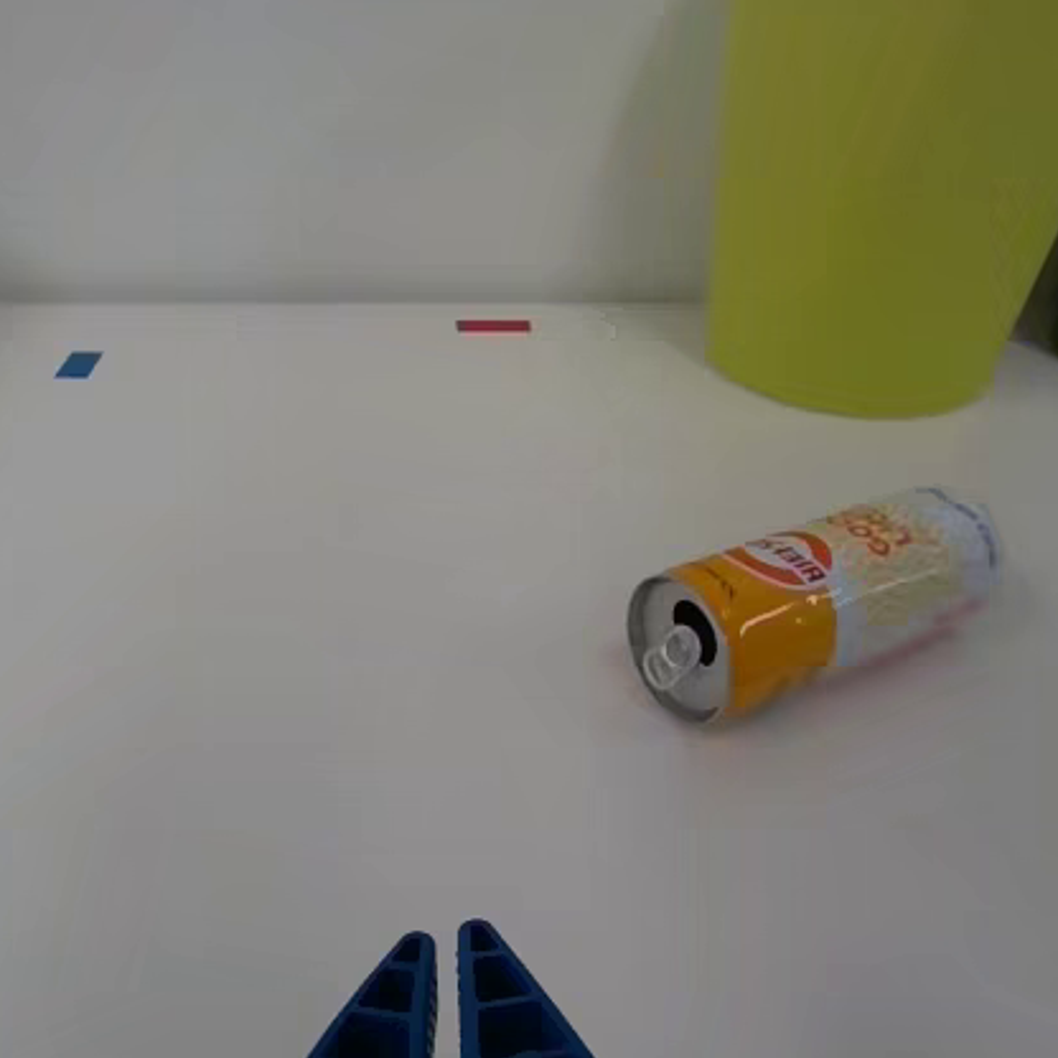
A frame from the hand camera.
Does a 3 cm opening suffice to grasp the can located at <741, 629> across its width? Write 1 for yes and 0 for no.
0
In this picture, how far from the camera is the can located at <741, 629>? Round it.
Roughly 31 cm
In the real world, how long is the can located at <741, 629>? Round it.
Roughly 14 cm
